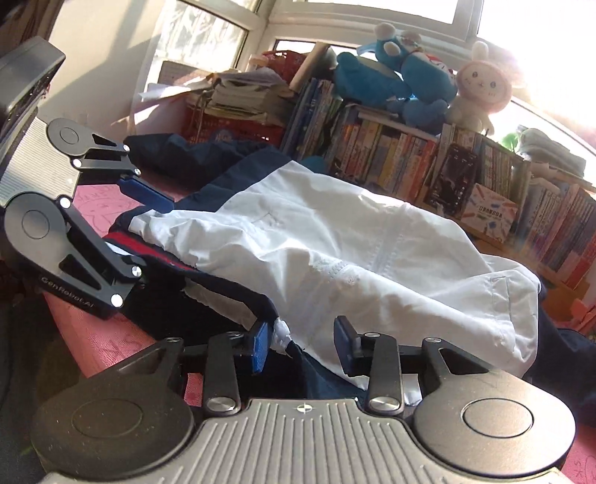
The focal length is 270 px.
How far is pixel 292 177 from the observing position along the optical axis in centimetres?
37.7

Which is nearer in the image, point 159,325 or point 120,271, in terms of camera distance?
point 120,271

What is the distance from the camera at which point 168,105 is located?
0.68 meters

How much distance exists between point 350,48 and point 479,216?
2.153ft

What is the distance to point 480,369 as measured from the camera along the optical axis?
0.220ft

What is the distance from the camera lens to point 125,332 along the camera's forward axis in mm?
157

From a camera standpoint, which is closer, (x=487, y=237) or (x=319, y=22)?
(x=487, y=237)

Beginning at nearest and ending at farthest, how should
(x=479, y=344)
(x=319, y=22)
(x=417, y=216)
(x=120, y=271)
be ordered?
(x=120, y=271)
(x=479, y=344)
(x=417, y=216)
(x=319, y=22)

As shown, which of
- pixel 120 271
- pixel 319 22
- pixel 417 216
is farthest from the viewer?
pixel 319 22

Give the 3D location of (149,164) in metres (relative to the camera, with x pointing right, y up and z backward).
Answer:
(-0.284, 0.169, -0.440)

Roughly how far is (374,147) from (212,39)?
671 mm

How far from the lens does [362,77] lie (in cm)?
55.5

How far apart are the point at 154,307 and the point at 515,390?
197 millimetres

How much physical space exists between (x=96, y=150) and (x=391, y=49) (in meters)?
0.63

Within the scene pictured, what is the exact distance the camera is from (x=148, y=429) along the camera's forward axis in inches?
1.73

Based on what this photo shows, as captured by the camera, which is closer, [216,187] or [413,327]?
[413,327]

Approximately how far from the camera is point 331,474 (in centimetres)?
3.8

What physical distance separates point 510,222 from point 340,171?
41.6 centimetres

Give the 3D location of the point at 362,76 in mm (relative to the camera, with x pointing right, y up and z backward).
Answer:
(137, 423, -554)

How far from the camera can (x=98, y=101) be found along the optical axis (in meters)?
0.48

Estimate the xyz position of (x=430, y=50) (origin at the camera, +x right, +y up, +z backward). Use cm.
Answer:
(35.6, 58.3, -57.4)

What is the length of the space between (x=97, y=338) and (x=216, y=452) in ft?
0.52

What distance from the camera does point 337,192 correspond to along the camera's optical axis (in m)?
0.34
